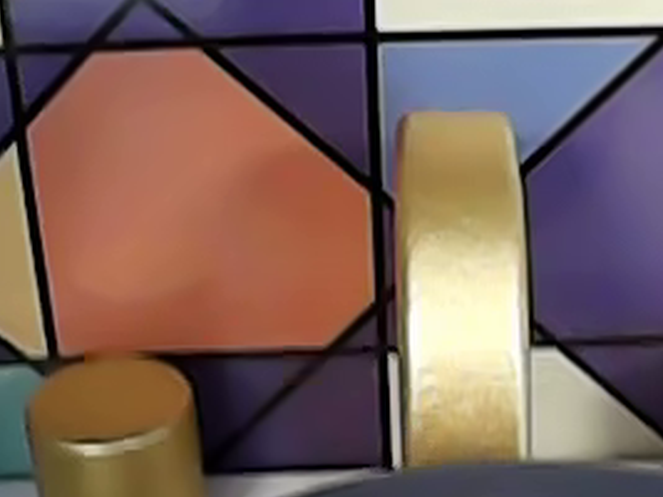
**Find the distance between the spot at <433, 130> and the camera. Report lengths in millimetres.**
about 225 millimetres

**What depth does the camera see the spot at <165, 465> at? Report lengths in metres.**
about 0.264 metres

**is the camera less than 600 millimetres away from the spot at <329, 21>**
yes

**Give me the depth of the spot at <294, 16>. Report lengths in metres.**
about 0.269 metres

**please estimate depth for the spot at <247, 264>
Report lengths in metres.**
about 0.288 metres

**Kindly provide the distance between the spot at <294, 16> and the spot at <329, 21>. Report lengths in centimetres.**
about 0.6 centimetres

